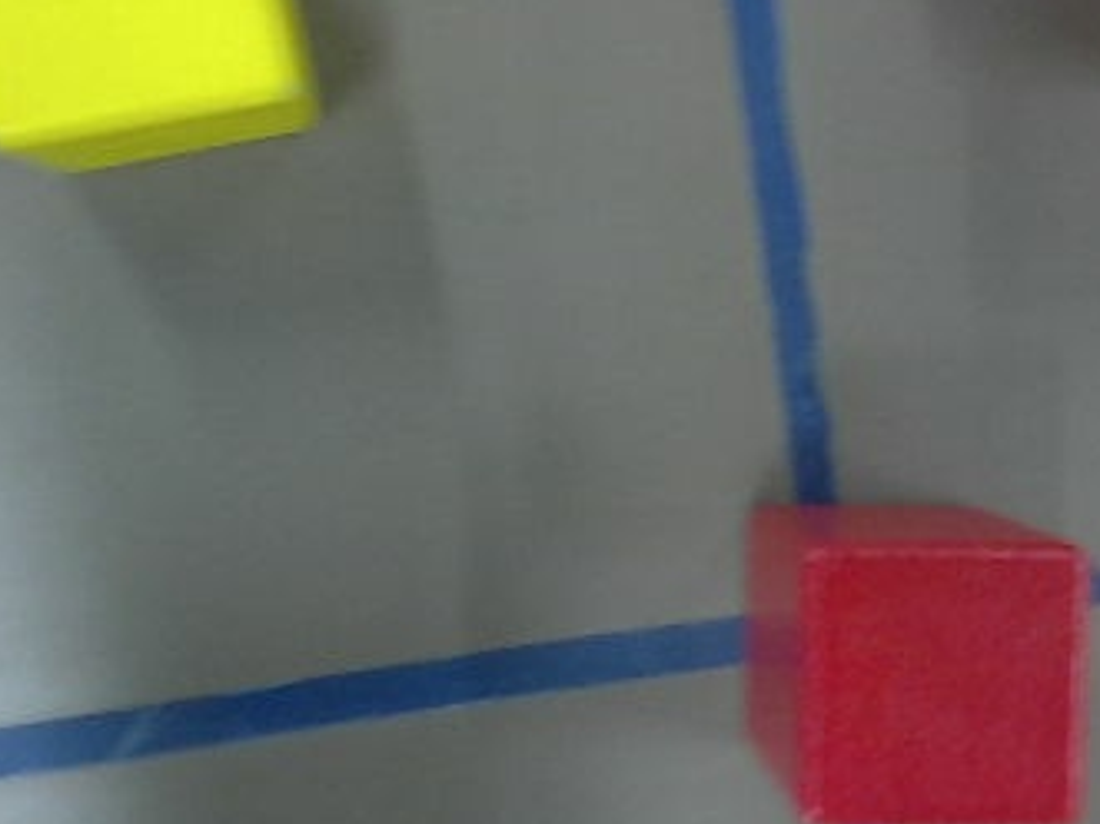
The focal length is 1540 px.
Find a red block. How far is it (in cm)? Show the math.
Position in the image: (915, 632)
Endpoints: (749, 667), (1085, 667)
Size in the image = 1085 - 749 = 336 px
Real size ≈ 6.6 cm
Distance = focal length · real size / size in the image = 1540 · 6.6 / 336 = 30.2 cm
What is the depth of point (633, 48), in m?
0.325
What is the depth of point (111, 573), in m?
0.329
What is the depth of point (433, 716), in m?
0.334
